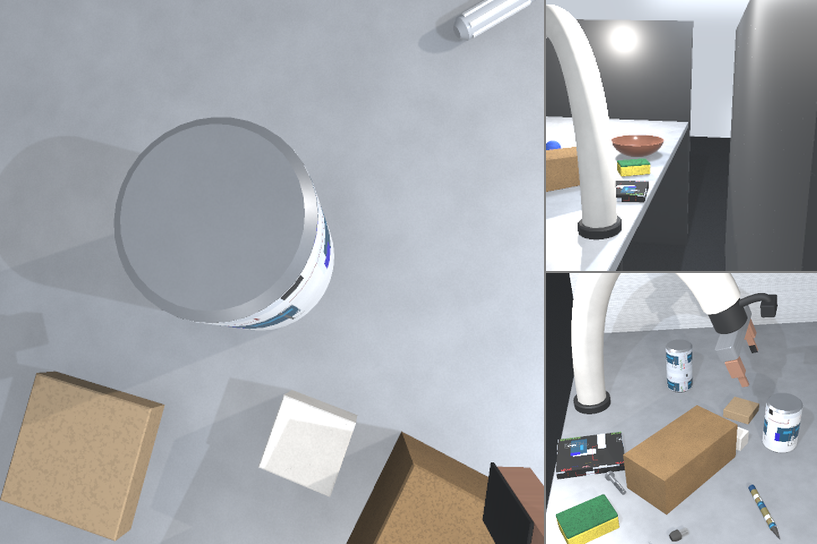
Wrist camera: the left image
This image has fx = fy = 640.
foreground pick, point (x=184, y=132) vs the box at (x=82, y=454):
Point (x=184, y=132)
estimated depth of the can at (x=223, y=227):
8.7 inches
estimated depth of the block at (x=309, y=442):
11.1 inches
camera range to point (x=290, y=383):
12.6 inches
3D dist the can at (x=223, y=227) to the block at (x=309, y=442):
4.5 inches
